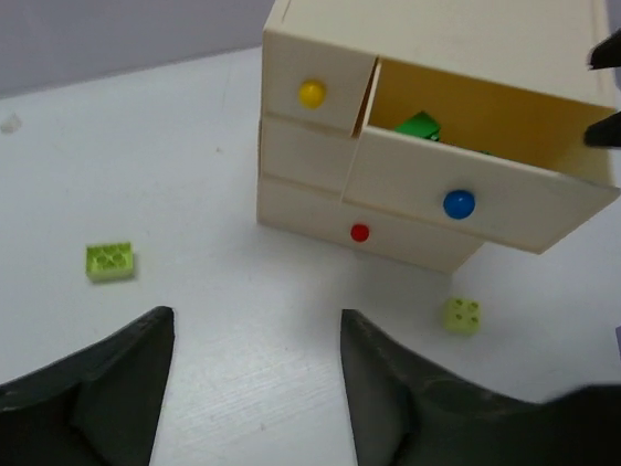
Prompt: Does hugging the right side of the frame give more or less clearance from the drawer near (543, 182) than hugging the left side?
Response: less

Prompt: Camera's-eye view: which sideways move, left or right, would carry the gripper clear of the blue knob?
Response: left

